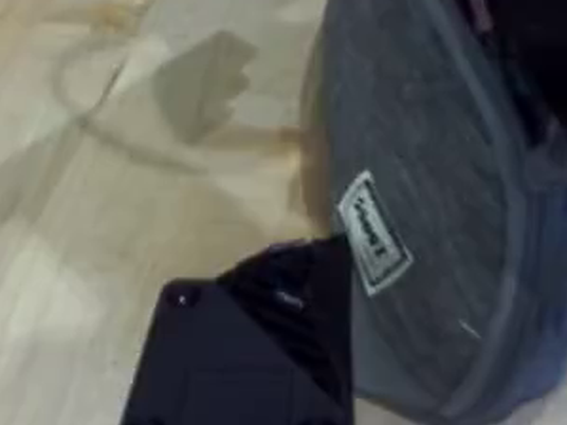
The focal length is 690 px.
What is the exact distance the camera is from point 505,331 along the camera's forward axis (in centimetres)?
18.1

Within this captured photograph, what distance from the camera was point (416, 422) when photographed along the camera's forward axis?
22.5 centimetres

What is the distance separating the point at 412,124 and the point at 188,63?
15.1 cm

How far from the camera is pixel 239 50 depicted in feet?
1.09

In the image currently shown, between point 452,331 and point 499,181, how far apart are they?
4.5 cm

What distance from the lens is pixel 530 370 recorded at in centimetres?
19.6

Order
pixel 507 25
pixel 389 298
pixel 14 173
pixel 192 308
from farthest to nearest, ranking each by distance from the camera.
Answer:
1. pixel 14 173
2. pixel 389 298
3. pixel 192 308
4. pixel 507 25

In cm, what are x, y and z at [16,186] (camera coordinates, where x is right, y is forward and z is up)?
(-10.4, 28.3, 1.0)

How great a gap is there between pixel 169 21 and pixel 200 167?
9.4cm

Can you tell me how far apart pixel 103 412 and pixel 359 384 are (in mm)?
83

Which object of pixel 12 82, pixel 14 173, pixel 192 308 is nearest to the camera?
pixel 192 308

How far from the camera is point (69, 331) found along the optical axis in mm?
247

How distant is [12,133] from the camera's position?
0.30 m

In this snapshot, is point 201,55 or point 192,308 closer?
point 192,308

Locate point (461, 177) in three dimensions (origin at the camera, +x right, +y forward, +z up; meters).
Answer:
(0.050, 0.187, 0.010)

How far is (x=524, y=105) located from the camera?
0.18 metres

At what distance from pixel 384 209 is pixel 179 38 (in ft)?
0.55

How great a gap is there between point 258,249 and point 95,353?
0.07 metres

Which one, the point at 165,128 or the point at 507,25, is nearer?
the point at 507,25

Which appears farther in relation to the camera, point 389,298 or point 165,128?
point 165,128

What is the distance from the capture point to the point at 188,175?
28.7cm

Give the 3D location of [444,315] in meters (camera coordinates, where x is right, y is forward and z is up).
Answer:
(0.046, 0.192, -0.029)

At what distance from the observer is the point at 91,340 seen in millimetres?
245
